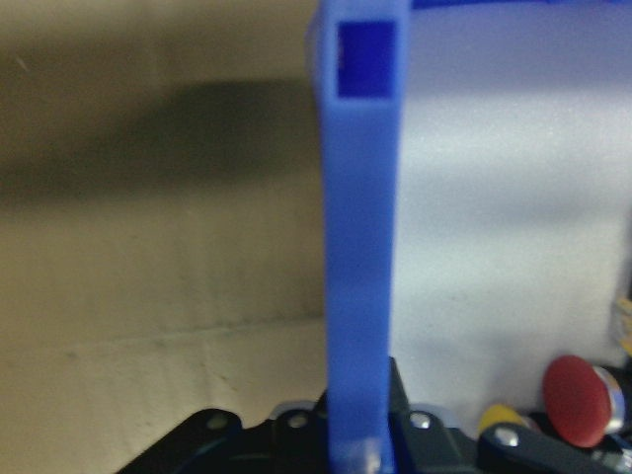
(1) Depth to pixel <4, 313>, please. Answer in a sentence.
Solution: I'd say 251 millimeters.
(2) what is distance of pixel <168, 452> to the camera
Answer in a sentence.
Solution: I'd estimate 100 millimeters.
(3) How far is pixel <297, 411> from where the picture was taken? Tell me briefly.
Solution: 119 millimeters, roughly.
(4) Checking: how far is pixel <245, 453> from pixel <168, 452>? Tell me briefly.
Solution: Best guess: 17 millimeters.
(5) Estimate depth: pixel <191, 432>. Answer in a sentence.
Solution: The camera is 108 millimeters from pixel <191, 432>.
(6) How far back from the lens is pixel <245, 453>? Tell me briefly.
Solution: 101 millimeters, roughly.
